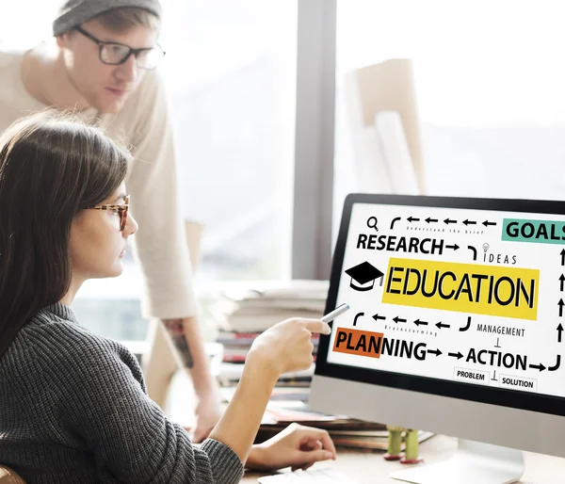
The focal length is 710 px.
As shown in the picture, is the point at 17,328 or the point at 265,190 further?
the point at 265,190

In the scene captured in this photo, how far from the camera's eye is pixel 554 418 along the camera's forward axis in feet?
3.37

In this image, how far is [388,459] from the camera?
1280mm

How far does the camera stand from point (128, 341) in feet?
6.89

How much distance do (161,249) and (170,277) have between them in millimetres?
66

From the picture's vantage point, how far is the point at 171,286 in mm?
1576

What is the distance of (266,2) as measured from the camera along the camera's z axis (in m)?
2.04

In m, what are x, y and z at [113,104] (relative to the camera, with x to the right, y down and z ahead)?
(-0.34, -0.28, 1.44)

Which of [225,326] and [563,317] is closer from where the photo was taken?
[563,317]

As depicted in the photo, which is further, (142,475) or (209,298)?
(209,298)

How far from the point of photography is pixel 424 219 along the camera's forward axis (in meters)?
1.23

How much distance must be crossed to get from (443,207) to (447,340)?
0.23 metres

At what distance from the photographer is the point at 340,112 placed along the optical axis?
1.94 meters

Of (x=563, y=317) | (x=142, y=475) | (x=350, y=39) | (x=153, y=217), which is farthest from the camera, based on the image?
(x=350, y=39)

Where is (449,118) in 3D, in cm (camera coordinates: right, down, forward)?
(41, -30, 175)

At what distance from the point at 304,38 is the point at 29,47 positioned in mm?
742

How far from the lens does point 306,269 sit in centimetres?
198

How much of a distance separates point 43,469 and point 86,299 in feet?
4.20

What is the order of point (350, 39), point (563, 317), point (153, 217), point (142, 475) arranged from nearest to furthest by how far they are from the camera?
1. point (142, 475)
2. point (563, 317)
3. point (153, 217)
4. point (350, 39)

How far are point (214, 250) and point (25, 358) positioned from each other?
1.27 m

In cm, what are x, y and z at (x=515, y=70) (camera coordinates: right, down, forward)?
(54, -40, 166)

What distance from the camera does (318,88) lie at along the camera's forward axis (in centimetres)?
192

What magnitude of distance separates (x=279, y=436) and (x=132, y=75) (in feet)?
2.46
